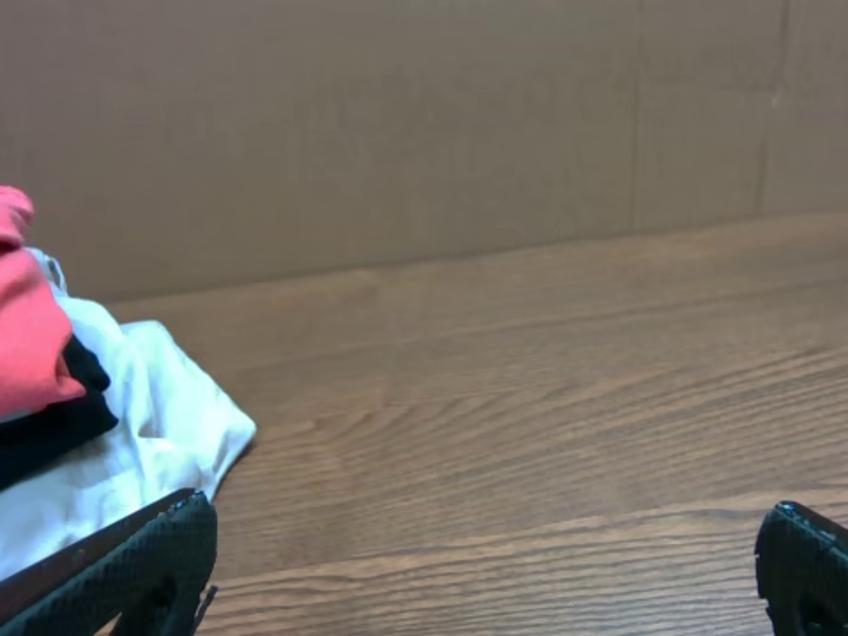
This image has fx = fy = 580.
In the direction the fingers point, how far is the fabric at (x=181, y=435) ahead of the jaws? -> Roughly 8.0 in.
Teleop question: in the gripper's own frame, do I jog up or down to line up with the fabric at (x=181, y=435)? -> It's down.
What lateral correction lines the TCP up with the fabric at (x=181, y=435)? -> My estimate is 7.2 in left.
